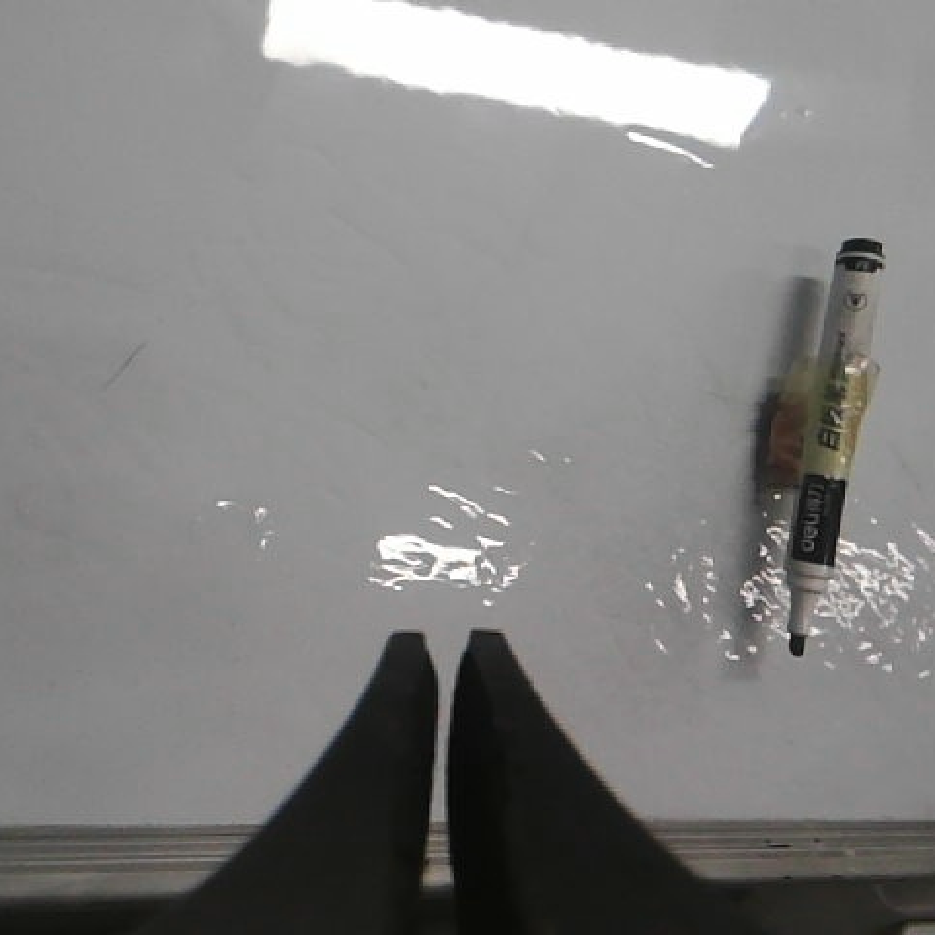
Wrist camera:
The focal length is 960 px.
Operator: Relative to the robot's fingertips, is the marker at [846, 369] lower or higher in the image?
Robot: higher
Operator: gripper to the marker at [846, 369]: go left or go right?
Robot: right
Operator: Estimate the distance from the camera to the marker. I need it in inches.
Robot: about 12.1 inches
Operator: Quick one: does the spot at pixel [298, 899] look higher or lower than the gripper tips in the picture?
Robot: lower
